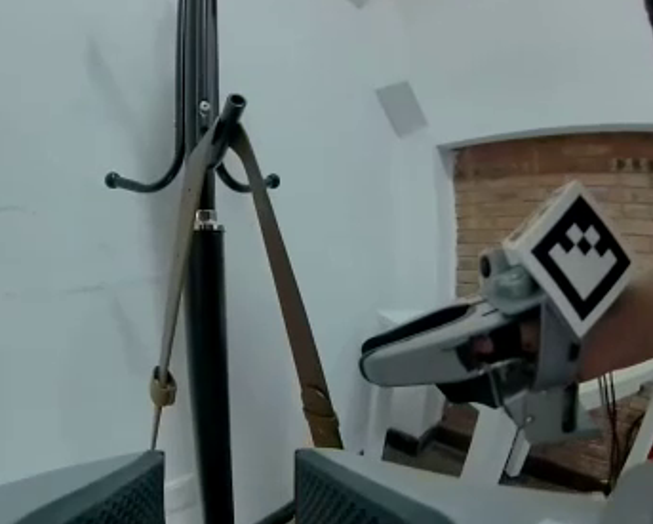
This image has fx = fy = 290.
Can you tell me which is farther away, the coat rack at x=200, y=345 or the spot at pixel x=126, y=138?
A: the coat rack at x=200, y=345
B: the spot at pixel x=126, y=138
B
Taking depth into account, what's the distance between the coat rack at x=200, y=345 and the spot at pixel x=210, y=100?
A: 48.9cm
B: 27.0cm
C: 88.5cm
D: 14.9cm
B
I'd like the distance from the camera to the spot at pixel x=307, y=172.
A: 86.9cm
B: 231.9cm
C: 53.2cm
D: 142.0cm
A
Distance from camera to the spot at pixel x=400, y=220 minus distance to the spot at pixel x=113, y=444: what is it?
A: 94.4cm
B: 62.5cm
C: 142.4cm
A
How distant is the spot at pixel x=307, y=172 from the spot at pixel x=113, y=444?
A: 286.1cm
B: 192.4cm
C: 129.4cm
D: 87.0cm
D
Could you estimate how far the spot at pixel x=210, y=100 is from the camera?
A: 28.2cm
B: 18.4cm
A
Depth of the spot at pixel x=54, y=267 from the viewer?
A: 49.8cm
B: 35.2cm
C: 70.5cm
B
Does the spot at pixel x=419, y=370 sit beyond the 30cm mark from the camera?
A: No
B: Yes
A
